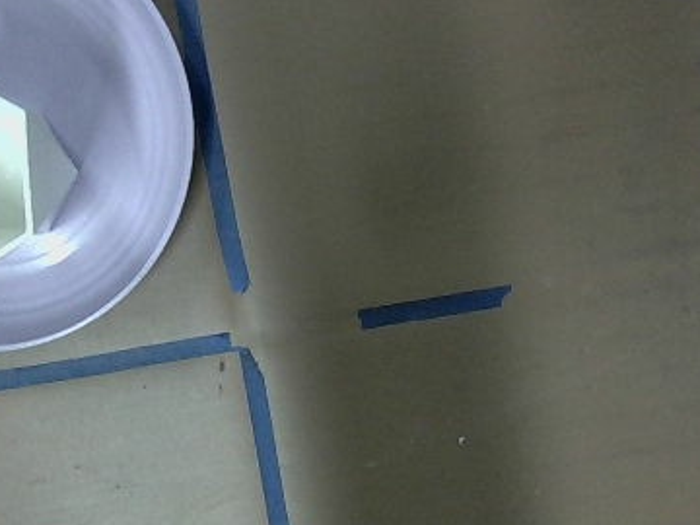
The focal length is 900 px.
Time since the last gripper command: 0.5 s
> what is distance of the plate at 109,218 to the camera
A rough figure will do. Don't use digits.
Forty-two centimetres.
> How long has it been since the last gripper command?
It has been 0.5 s since the last gripper command.
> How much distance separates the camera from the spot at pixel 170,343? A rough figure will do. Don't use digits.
Forty-four centimetres.
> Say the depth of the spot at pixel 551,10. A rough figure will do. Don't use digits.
Forty-three centimetres.
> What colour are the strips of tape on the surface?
Dark blue
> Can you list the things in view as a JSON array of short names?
["round pale dish", "angular pale object in the dish", "strips of tape", "brownish surface"]
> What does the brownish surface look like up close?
It is mostly plain and matte, with a few small dark specks and smudges.
